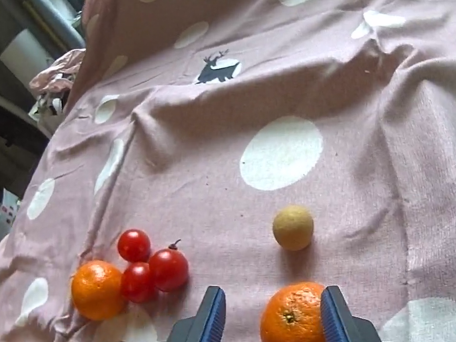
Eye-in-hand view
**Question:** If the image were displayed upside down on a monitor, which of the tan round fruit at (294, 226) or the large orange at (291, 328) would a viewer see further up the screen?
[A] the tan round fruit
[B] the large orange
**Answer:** B

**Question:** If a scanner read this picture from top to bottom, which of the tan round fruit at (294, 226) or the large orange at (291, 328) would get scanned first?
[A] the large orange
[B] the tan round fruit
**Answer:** B

